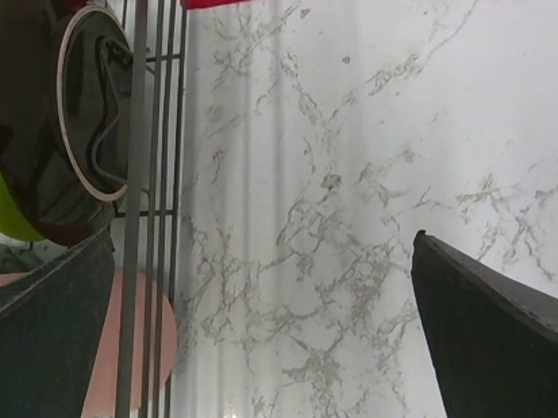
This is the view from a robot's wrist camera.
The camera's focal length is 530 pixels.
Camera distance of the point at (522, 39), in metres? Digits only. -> 0.319
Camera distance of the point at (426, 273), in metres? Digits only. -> 0.138
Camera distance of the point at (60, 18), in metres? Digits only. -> 0.254
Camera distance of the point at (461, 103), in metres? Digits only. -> 0.322
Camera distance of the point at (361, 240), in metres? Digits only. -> 0.325
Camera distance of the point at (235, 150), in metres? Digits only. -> 0.355
